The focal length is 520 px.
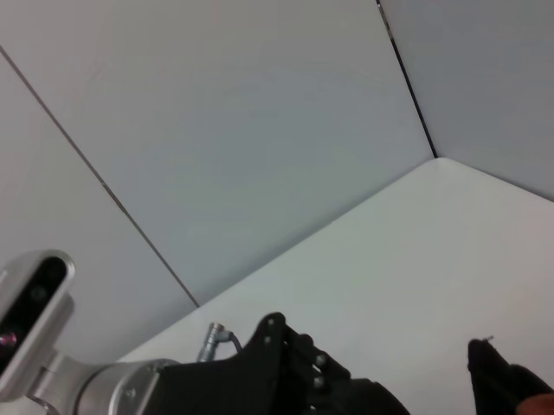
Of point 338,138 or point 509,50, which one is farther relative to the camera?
point 338,138

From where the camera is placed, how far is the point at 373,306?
0.578 m

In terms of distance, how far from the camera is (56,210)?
2.080 ft

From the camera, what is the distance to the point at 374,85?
72.3 cm

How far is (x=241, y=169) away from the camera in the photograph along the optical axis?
0.698 m

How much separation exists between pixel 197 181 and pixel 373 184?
266 mm

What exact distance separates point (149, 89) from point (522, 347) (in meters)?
0.476

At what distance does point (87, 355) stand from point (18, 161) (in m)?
0.283

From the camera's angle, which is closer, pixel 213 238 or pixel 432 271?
pixel 432 271

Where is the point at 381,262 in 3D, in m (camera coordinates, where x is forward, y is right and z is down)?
(0.634, 0.119, 0.065)

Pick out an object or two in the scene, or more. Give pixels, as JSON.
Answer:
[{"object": "bag", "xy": [506, 385]}]

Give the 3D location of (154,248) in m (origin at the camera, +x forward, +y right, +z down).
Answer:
(0.697, -0.170, 0.053)

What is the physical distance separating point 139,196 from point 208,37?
21.3 cm

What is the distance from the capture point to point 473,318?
503 mm

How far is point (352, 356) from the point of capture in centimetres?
53.7

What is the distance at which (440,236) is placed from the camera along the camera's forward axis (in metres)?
0.626

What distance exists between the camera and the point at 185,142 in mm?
658

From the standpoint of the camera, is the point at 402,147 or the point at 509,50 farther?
the point at 402,147
